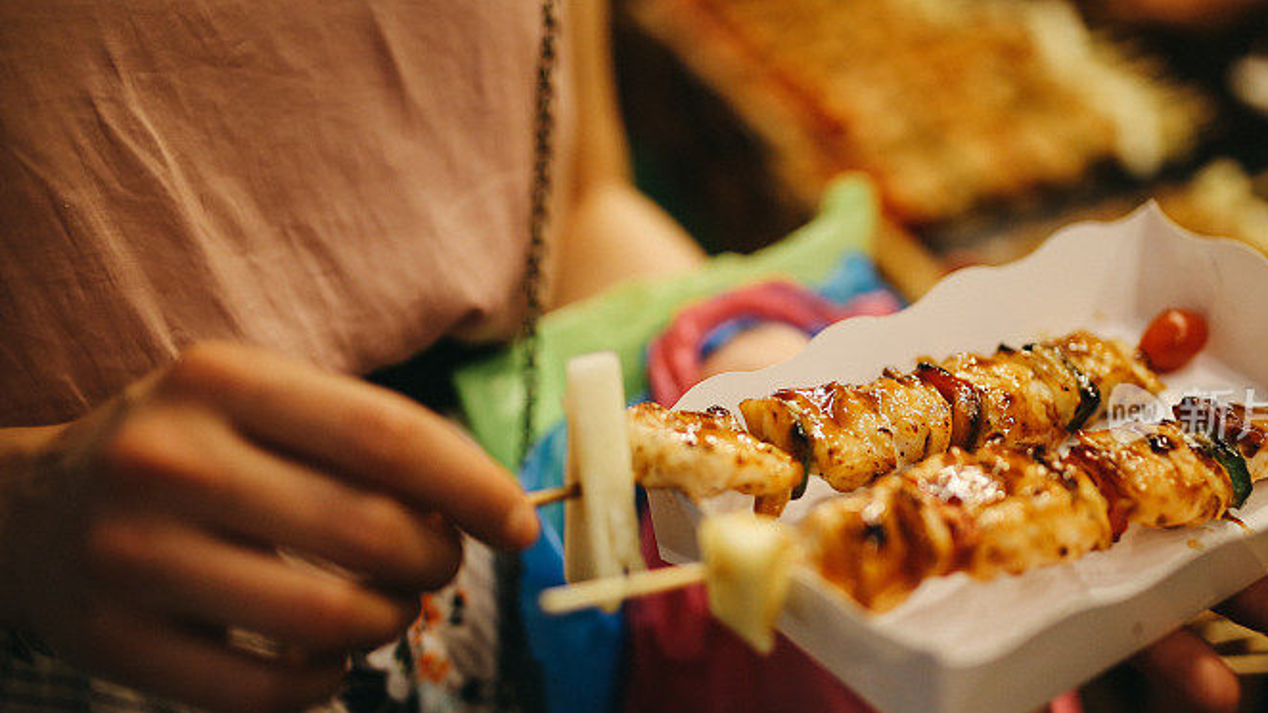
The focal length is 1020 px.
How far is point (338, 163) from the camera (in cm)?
28.0
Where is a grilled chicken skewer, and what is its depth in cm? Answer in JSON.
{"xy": [985, 510], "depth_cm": 25.4}
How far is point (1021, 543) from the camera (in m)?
0.249
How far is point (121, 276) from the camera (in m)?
0.252
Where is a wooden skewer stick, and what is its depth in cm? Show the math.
Position in the image: (619, 589)
Endpoints: (539, 604), (703, 572)
Apparent size = sqrt((703 - 539)**2 + (604 - 572)**2) = 167 px
Physical size ~ 3.5 cm
Distance = focal length * physical size / apparent size = 1020 * 3.5 / 167 = 21.4 cm
